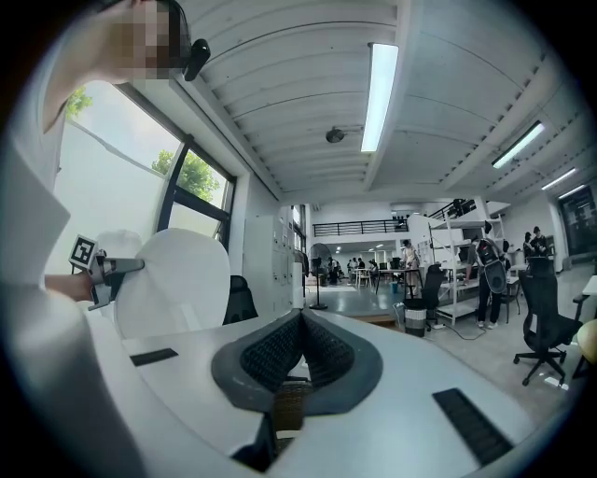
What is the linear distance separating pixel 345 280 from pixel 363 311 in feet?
8.52

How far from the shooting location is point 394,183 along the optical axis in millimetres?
2607

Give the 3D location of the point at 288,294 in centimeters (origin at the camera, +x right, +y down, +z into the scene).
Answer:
(-22.8, 86.5, 205.6)

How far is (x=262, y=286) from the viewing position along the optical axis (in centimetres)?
157.7

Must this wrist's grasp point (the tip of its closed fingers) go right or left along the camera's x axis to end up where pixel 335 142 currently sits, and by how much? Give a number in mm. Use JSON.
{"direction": "right", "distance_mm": 349}

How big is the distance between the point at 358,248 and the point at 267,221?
14.054ft

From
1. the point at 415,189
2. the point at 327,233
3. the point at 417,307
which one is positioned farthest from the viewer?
the point at 327,233

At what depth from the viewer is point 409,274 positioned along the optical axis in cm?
286.8

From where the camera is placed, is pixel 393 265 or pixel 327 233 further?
pixel 327 233

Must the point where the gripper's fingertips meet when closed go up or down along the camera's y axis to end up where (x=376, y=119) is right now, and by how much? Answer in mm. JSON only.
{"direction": "up", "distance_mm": 1178}

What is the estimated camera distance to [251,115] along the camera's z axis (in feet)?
4.17

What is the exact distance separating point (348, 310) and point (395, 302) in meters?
1.18

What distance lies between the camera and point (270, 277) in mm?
1571

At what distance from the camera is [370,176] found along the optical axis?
2.23 meters

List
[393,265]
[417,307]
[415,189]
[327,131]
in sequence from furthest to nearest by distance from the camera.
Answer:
[393,265] → [415,189] → [417,307] → [327,131]

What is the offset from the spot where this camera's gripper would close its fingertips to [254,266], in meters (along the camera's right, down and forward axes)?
(-0.598, 0.294, 1.536)

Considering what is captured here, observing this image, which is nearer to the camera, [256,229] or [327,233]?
[256,229]

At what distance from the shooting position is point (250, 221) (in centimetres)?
176.0

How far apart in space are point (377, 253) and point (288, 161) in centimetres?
443.8

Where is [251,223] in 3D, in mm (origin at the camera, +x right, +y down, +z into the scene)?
(-680, -191, 1753)

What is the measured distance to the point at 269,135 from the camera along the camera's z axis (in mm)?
1606

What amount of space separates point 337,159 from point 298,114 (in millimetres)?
982

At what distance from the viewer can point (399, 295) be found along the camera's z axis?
3208mm

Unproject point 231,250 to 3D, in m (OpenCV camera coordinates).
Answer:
(-0.958, 0.166, 1.744)

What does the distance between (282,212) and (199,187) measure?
207.6 centimetres

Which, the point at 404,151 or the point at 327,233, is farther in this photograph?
the point at 327,233

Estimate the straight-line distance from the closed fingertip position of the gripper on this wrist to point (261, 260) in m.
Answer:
1.62
